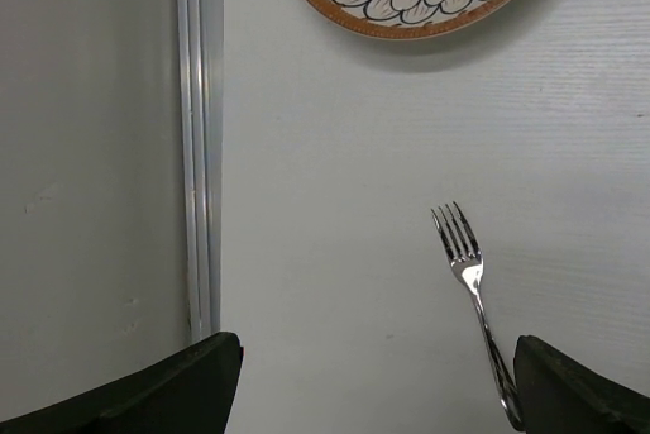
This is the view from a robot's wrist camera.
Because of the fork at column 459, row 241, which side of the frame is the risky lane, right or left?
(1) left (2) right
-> 2
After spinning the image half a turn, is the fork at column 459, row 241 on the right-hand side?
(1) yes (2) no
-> 2
